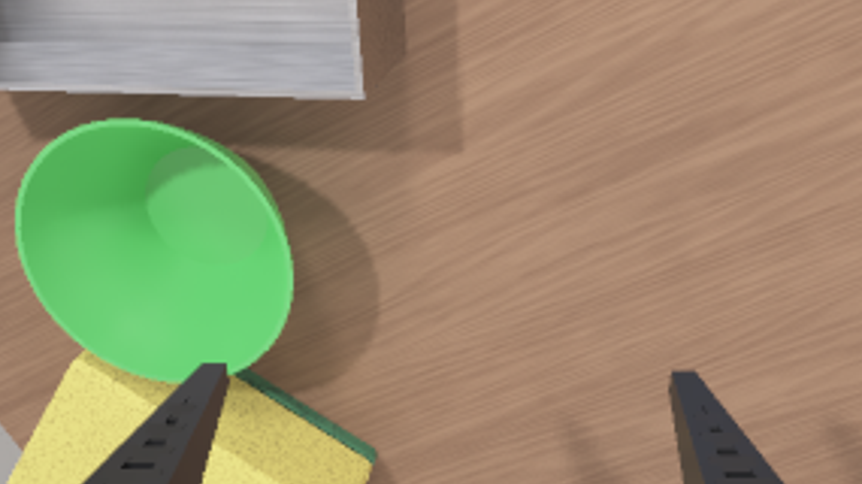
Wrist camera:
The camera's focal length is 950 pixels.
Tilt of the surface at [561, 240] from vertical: 90 deg
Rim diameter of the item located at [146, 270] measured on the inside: 8 cm
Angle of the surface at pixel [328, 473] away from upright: 0 deg
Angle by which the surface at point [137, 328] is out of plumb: 28 deg
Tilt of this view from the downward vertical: 30 deg
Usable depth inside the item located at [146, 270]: 4 cm
